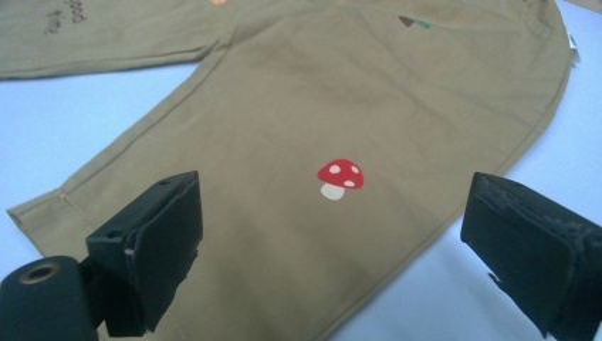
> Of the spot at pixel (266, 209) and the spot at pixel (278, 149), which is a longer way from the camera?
spot at pixel (278, 149)
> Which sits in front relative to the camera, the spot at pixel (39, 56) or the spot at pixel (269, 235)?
spot at pixel (269, 235)
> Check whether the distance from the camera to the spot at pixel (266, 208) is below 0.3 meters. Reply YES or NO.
YES.
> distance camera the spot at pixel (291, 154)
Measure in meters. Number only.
0.172
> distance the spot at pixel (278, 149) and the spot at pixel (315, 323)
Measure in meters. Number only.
0.091
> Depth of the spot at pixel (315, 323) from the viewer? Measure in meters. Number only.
0.121
